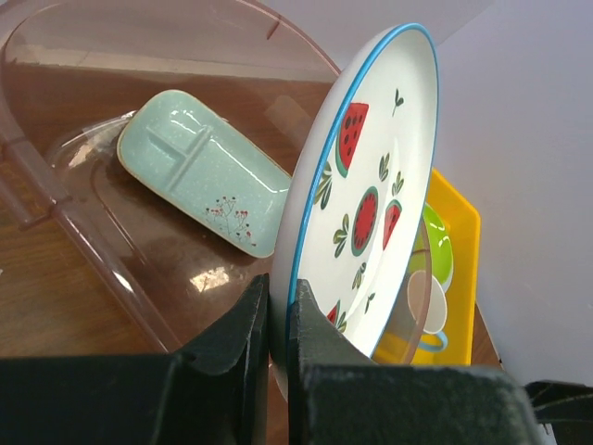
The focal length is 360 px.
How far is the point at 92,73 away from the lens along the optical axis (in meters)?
0.404

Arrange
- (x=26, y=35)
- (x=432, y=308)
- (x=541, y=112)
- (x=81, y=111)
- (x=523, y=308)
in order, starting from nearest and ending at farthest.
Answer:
(x=26, y=35)
(x=81, y=111)
(x=432, y=308)
(x=541, y=112)
(x=523, y=308)

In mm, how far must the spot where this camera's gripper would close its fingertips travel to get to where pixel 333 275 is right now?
46

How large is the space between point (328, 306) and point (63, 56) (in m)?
0.402

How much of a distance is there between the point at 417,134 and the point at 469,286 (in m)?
0.474

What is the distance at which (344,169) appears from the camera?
164mm

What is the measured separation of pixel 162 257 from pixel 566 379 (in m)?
0.778

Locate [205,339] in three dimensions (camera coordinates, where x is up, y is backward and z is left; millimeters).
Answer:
(-26, -83, 22)

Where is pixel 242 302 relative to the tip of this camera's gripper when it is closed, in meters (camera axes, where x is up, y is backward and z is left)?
(0.001, 0.041, 0.010)

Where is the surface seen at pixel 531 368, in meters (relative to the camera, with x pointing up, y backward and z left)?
(-0.296, -0.739, -0.473)

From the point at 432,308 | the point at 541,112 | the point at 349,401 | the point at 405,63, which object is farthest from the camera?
the point at 541,112

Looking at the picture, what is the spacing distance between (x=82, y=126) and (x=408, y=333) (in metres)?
0.405

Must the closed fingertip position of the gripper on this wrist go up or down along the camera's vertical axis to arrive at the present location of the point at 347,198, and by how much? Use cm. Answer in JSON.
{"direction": "up", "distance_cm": 3.7}

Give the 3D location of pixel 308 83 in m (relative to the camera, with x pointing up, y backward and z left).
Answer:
(0.167, -0.426, -0.007)

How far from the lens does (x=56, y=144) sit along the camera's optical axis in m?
0.361

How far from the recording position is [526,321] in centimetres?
72.7

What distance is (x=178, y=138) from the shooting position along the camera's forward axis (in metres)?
0.423

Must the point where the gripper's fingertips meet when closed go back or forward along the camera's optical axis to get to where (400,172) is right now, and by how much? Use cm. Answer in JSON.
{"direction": "forward", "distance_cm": 9.9}

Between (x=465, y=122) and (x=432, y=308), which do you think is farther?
(x=465, y=122)

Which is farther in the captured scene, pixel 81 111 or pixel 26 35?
pixel 81 111

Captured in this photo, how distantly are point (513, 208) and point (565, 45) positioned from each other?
0.943ft

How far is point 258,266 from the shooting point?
460 mm

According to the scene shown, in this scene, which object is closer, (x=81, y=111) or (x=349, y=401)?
(x=349, y=401)

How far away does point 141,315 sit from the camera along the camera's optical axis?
36.4 centimetres

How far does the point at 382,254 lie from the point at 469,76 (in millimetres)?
617

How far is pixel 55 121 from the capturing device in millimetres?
367

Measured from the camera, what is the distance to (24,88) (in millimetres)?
360
